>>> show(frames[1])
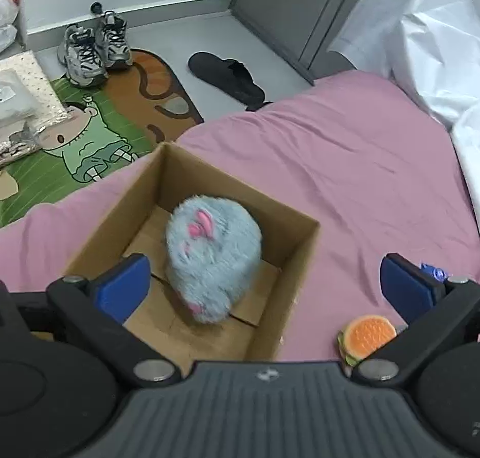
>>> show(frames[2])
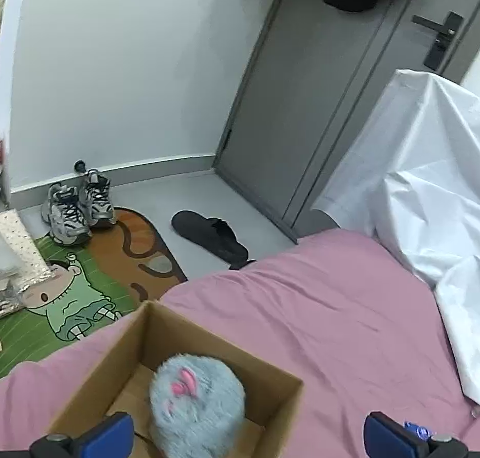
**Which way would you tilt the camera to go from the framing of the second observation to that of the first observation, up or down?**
Down.

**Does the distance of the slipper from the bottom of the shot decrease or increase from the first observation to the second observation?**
Decrease.

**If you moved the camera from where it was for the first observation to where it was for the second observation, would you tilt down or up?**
Up.

